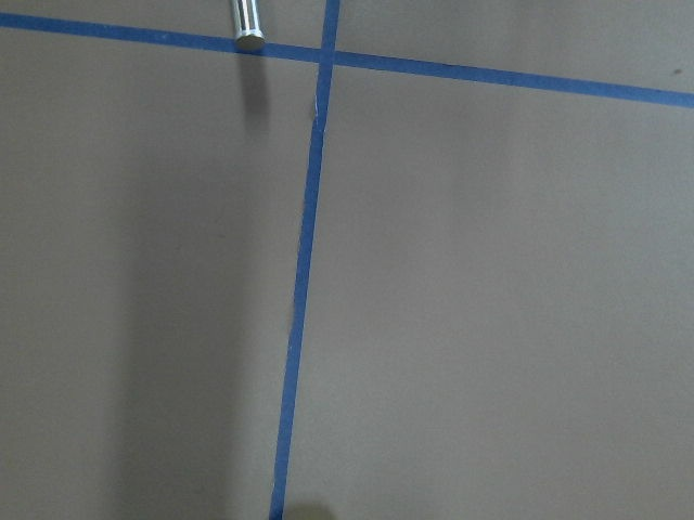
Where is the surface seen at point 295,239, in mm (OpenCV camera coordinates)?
(-39, -14, 369)

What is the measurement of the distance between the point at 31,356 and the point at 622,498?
0.456m

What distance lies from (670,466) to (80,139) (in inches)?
19.88

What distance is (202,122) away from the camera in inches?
14.32

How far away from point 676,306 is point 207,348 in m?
0.353

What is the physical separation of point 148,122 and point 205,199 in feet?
0.226

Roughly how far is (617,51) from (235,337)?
1.160 feet

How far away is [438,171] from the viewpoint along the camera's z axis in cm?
37.0

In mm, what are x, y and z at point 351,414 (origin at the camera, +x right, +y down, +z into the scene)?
(3, 117, 374)

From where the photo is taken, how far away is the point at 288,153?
366 millimetres

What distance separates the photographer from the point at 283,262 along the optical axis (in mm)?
369

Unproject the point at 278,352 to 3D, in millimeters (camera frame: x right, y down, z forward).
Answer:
(-52, 70, 371)

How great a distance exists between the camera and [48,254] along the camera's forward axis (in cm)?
36.3

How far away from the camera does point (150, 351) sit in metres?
0.368

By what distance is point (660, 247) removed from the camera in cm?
37.7

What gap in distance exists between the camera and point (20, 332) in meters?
0.365

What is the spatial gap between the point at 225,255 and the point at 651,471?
0.363 meters

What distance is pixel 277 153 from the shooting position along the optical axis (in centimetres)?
36.6
